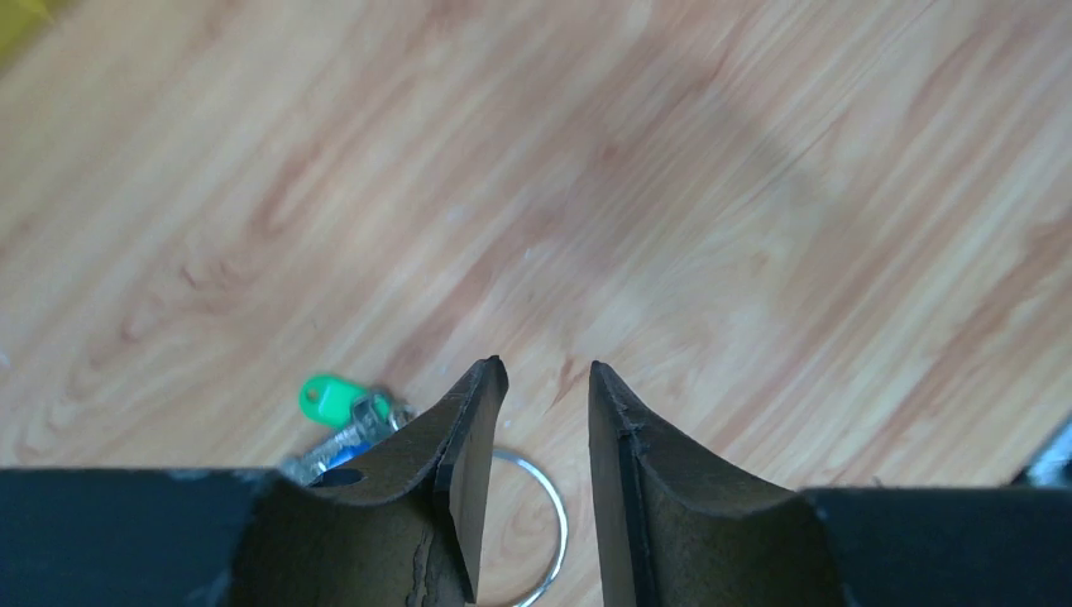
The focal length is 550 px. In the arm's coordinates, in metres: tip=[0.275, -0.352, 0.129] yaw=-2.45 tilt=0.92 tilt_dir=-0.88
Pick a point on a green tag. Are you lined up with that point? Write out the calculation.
Green tag: pixel (329, 395)
Going straight down, the gripper lands at: (540, 352)
Offset right in the image ~ -0.100 m
Offset up in the image ~ -0.022 m
Image right, in the arm's axes = (cos(yaw), sin(yaw)) = (cos(-2.45), sin(-2.45)) = (-0.770, -0.638)
Image up, in the arm's axes = (-sin(yaw), cos(yaw)) = (0.638, -0.770)
Move = offset right * image right + offset up * image up = -0.100 * (-0.770, -0.638) + (-0.022) * (0.638, -0.770) = (0.063, 0.081) m
Goal = tip + move = (0.275, -0.352) + (0.063, 0.081) = (0.338, -0.271) m
Distance to move = sqrt(0.063**2 + 0.081**2) = 0.103 m
Lined up (within 0.02 m)? 0.103 >= 0.02, so no
